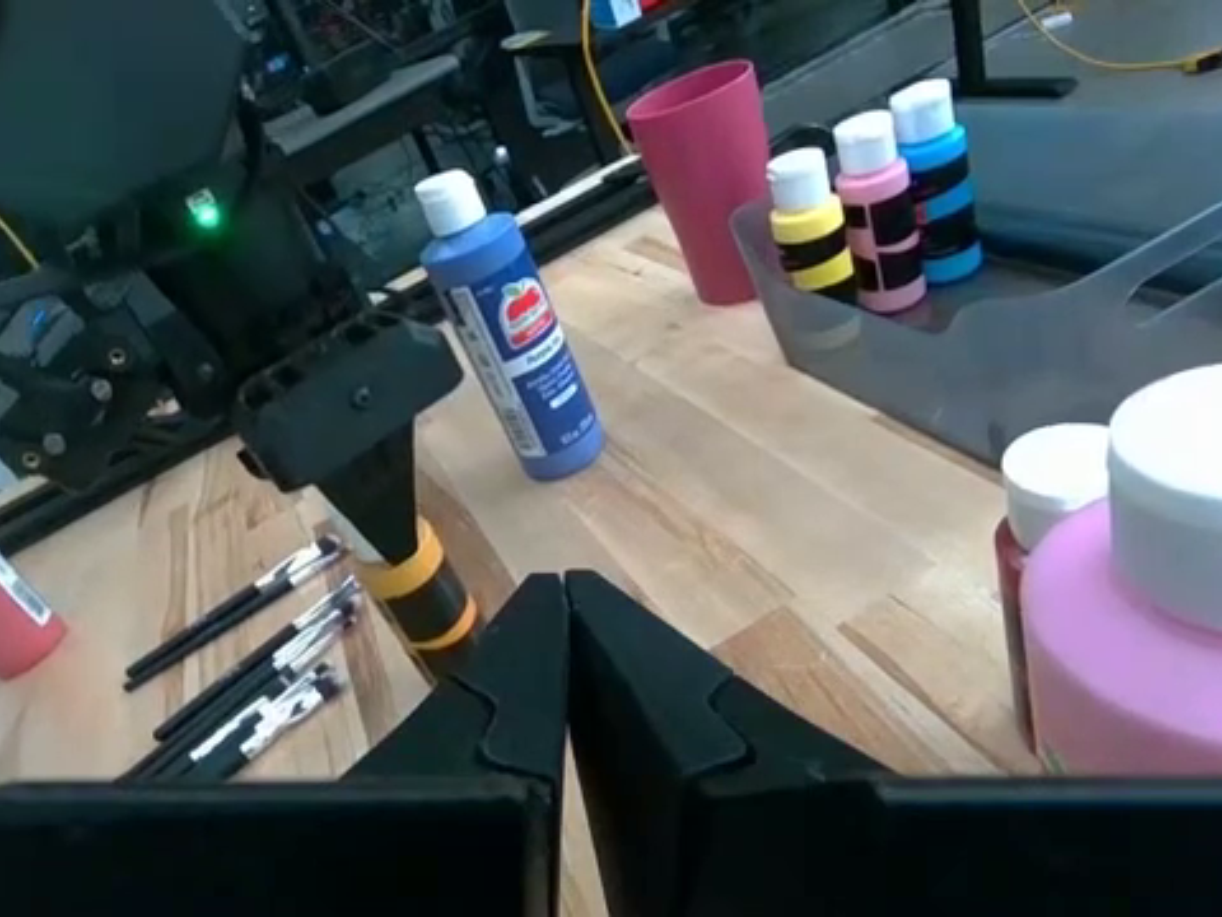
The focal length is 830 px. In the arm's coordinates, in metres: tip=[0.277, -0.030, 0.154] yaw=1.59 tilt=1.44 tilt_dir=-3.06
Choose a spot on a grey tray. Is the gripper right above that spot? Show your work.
Grey tray: at (1131, 289)
Going straight down, the gripper lands: below the picture
Offset right in the picture ≈ 0.173 m
Offset up in the picture ≈ 0.179 m
Picture right, in the arm's axes = (cos(yaw), sin(yaw)) = (cos(1.59), sin(1.59)) = (-0.019, 1.000)
Picture up, in the arm's axes = (-sin(yaw), cos(yaw)) = (-1.000, -0.019)
Move = offset right × picture right + offset up × picture up = 0.173 × (-0.019, 1.000) + 0.179 × (-1.000, -0.019) = (-0.182, 0.170) m
Goal = tip + move = (0.277, -0.030) + (-0.182, 0.170) = (0.095, 0.140) m
Length of the move = √((-0.182)² + 0.170²) = 0.249 m
Lined up (within 0.02 m)? 0.249 ≥ 0.02, so no
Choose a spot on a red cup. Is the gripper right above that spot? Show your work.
Red cup: at (696, 123)
Going straight down, the gripper lands: below the picture
Offset right in the picture ≈ 0.094 m
Offset up in the picture ≈ 0.412 m
Picture right, in the arm's axes = (cos(yaw), sin(yaw)) = (cos(1.59), sin(1.59)) = (-0.019, 1.000)
Picture up, in the arm's axes = (-sin(yaw), cos(yaw)) = (-1.000, -0.019)
Move = offset right × picture right + offset up × picture up = 0.094 × (-0.019, 1.000) + 0.412 × (-1.000, -0.019) = (-0.414, 0.086) m
Goal = tip + move = (0.277, -0.030) + (-0.414, 0.086) = (-0.137, 0.056) m
Length of the move = √((-0.414)² + 0.086²) = 0.423 m
Lined up (within 0.02 m)? 0.423 ≥ 0.02, so no
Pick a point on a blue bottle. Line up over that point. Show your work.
Blue bottle: at (474, 255)
Going straight down, the gripper lands: below the picture
Offset right in the picture ≈ -0.035 m
Offset up in the picture ≈ 0.297 m
Picture right, in the arm's axes = (cos(yaw), sin(yaw)) = (cos(1.59), sin(1.59)) = (-0.019, 1.000)
Picture up, in the arm's axes = (-sin(yaw), cos(yaw)) = (-1.000, -0.019)
Move = offset right × picture right + offset up × picture up = -0.035 × (-0.019, 1.000) + 0.297 × (-1.000, -0.019) = (-0.296, -0.041) m
Goal = tip + move = (0.277, -0.030) + (-0.296, -0.041) = (-0.019, -0.071) m
Length of the move = √((-0.296)² + (-0.041)²) = 0.299 m
Already lined up (within 0.02 m)? 0.299 ≥ 0.02, so no
